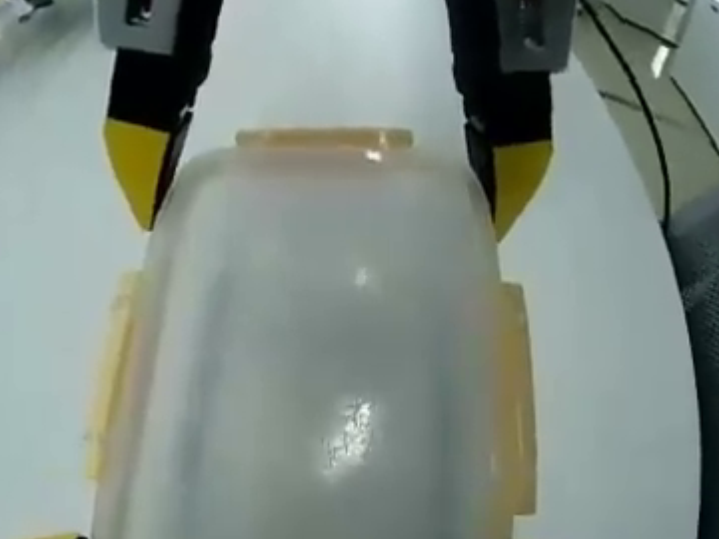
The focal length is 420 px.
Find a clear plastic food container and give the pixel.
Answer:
(306, 416)

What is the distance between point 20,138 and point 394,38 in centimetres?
33.7

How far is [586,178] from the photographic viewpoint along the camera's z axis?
0.248 meters

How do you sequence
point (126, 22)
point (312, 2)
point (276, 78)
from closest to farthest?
point (126, 22), point (276, 78), point (312, 2)

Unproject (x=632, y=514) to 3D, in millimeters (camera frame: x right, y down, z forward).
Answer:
(136, 104, 145)

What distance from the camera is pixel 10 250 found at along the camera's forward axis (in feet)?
0.695

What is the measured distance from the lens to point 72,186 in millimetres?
238

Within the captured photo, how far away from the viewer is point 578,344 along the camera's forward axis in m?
0.188

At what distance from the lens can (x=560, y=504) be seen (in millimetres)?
149

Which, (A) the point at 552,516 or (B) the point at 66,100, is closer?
(A) the point at 552,516

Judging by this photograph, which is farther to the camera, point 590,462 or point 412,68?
point 412,68

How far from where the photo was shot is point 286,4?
1.210 feet

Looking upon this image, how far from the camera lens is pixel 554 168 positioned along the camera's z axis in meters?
0.250

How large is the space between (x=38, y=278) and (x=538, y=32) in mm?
267

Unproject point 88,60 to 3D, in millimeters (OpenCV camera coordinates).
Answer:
(-265, -236, 338)

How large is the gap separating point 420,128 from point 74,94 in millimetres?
305

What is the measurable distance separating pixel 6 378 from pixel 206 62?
0.200m

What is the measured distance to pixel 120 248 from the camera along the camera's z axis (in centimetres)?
21.0

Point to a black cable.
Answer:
[638, 90]
